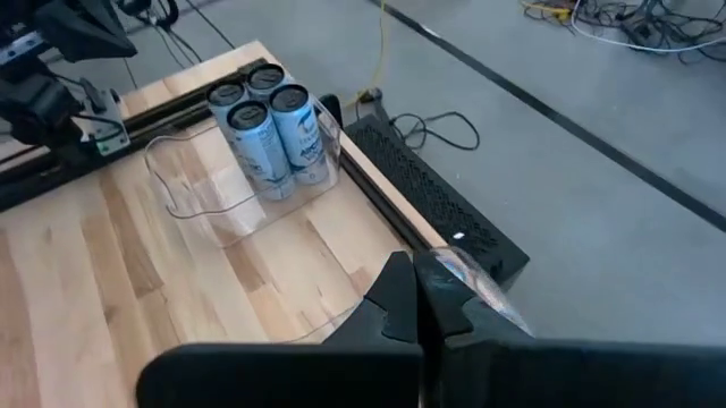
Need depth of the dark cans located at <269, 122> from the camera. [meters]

0.48

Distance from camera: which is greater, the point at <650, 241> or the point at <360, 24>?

point at <360, 24>

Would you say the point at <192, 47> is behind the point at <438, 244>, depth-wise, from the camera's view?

yes

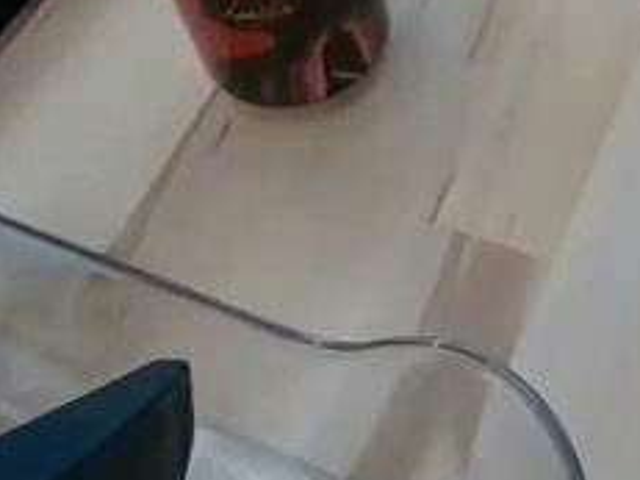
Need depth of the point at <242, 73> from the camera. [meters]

0.29

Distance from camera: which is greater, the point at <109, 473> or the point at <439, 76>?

point at <439, 76>

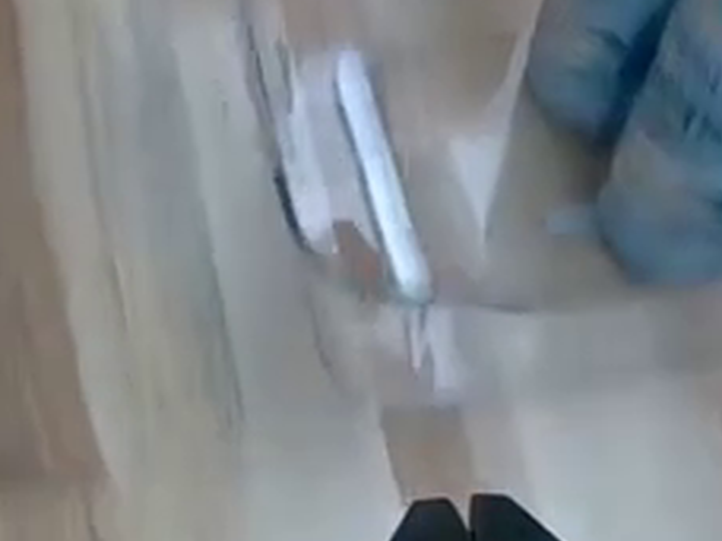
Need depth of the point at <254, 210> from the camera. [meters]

0.38

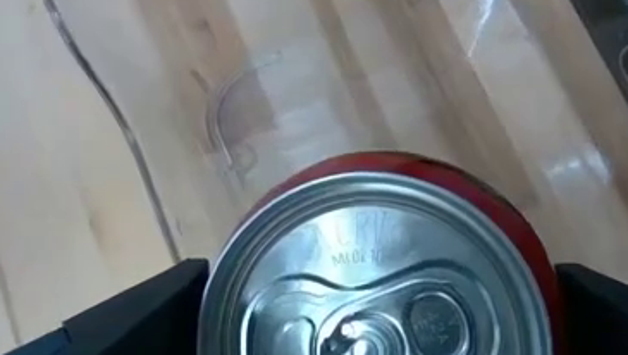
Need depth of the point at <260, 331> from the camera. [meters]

0.09

